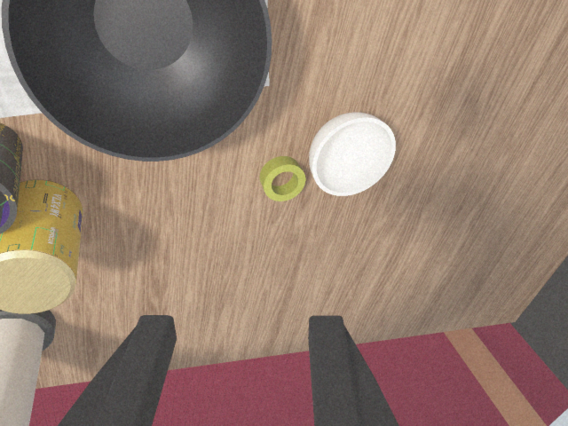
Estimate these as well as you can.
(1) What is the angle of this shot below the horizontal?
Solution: 48 degrees
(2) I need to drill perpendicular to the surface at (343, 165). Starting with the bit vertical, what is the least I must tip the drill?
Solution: 46 degrees
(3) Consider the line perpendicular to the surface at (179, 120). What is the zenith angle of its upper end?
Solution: 60 degrees
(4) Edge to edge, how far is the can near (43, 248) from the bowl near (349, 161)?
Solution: 238 mm
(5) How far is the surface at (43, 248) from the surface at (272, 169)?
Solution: 232 mm
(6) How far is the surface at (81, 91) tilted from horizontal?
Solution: 53 degrees
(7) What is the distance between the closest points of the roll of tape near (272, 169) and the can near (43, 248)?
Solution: 190 mm
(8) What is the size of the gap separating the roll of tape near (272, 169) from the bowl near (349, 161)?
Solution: 11 mm
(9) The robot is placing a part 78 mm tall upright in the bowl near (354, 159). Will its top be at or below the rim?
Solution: no
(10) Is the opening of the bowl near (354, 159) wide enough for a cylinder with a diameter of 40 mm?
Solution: yes
